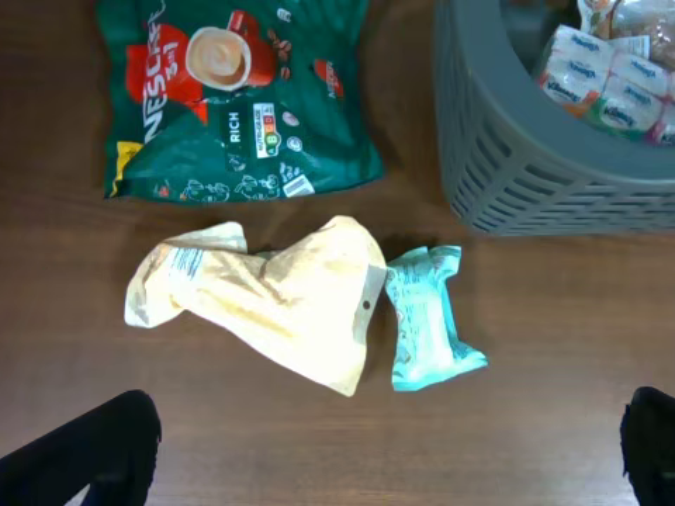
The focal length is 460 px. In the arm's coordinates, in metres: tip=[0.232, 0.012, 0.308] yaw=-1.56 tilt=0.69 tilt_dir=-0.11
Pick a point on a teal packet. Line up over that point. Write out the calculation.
Teal packet: at (435, 357)
Spot straight below the gripper: (370, 372)
Gap right in the picture ≈ 0.052 m
Gap up in the picture ≈ 0.013 m
Picture right, in the arm's axes = (cos(yaw), sin(yaw)) = (cos(-1.56), sin(-1.56)) = (0.011, -1.000)
Picture up, in the arm's axes = (-sin(yaw), cos(yaw)) = (1.000, 0.011)
Move = gap right × picture right + gap up × picture up = 0.052 × (0.011, -1.000) + 0.013 × (1.000, 0.011) = (0.014, -0.052) m
Target = tip + move = (0.232, 0.012) + (0.014, -0.052) = (0.246, -0.040) m
Length of the move = √(0.014² + (-0.052)²) = 0.054 m
Already lined up (within 0.02 m)? 0.054 ≥ 0.02, so no
